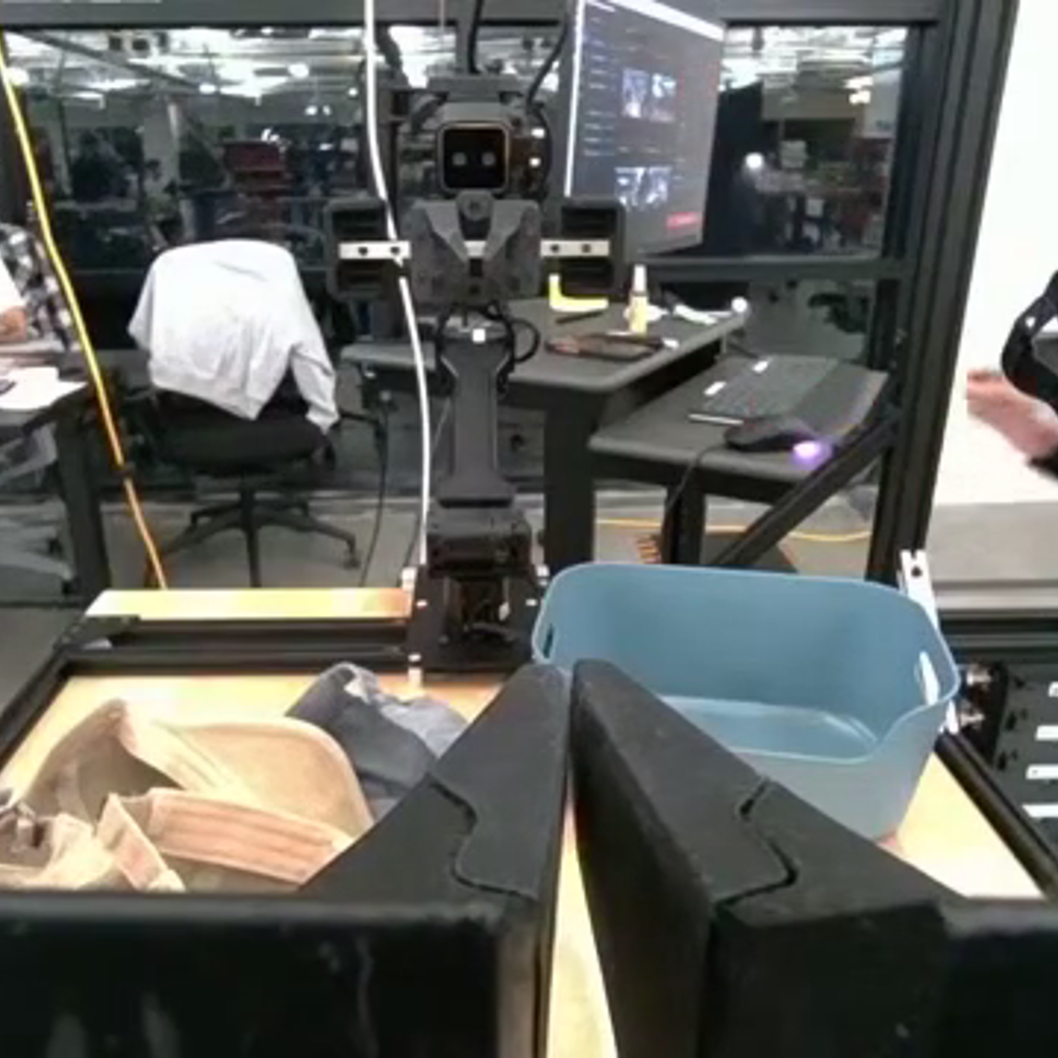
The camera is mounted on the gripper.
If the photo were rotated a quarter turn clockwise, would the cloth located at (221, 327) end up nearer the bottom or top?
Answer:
top
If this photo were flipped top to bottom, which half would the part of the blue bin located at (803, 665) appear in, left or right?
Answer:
right
